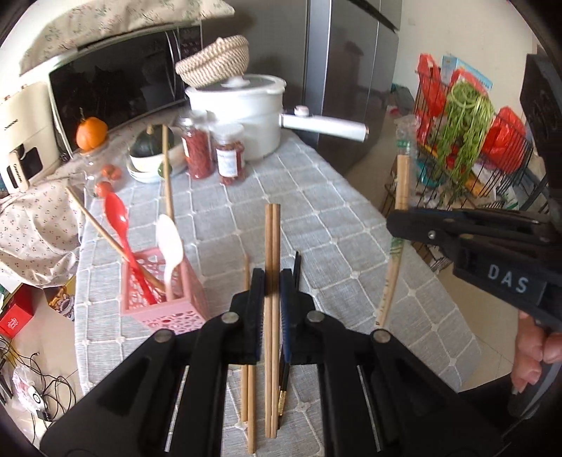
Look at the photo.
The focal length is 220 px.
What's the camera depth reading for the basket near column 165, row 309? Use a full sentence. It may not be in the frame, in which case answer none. Seen from the camera, the basket near column 165, row 309 lies at a depth of 17.2 centimetres.
